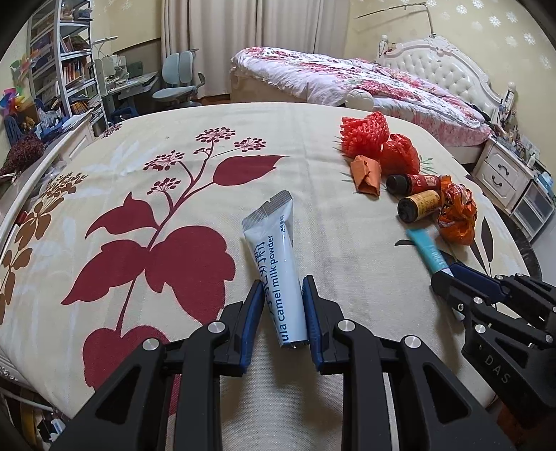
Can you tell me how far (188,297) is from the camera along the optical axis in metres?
0.125

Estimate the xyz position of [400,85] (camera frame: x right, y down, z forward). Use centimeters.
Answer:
(69.8, -81.8, 92.9)

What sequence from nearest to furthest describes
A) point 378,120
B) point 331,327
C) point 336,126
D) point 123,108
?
point 331,327, point 378,120, point 336,126, point 123,108

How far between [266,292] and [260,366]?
4.3 centimetres

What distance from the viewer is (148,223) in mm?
166

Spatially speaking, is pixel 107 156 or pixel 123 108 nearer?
pixel 107 156

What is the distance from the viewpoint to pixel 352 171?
217 mm

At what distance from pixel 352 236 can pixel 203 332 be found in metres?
0.131

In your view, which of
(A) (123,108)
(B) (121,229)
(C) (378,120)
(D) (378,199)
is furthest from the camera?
(A) (123,108)

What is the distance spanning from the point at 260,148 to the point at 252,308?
209 millimetres

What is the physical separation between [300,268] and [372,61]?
3415mm

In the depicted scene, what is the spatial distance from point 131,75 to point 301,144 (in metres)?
2.834

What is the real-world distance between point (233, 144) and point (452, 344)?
0.996 ft

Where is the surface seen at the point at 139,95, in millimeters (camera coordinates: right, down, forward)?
(-1607, -1519, 1845)

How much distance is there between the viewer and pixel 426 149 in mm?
310

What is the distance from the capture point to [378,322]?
117 millimetres

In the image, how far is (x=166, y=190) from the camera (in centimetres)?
19.5

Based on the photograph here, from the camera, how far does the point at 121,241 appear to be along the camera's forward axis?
151 millimetres

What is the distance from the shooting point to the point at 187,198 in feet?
0.617

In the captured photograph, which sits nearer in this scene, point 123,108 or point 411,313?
point 411,313

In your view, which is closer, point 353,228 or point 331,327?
point 331,327

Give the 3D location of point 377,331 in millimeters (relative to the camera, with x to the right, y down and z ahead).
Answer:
(61, 65, 113)

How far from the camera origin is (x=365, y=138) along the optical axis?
8.64 inches
